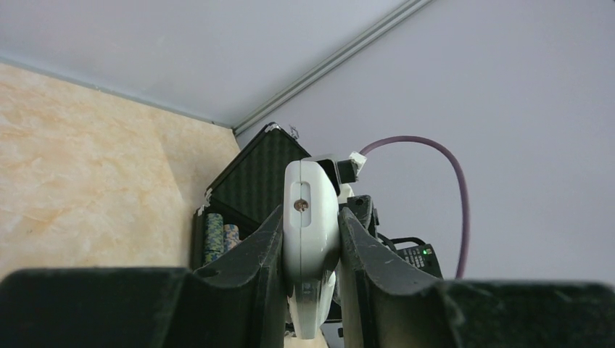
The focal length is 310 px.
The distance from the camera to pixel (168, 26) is 55.4 cm.
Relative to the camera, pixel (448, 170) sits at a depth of 76.6 cm.
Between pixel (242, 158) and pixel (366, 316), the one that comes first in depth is pixel (366, 316).
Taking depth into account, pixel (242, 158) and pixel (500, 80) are 61.9 cm apart.
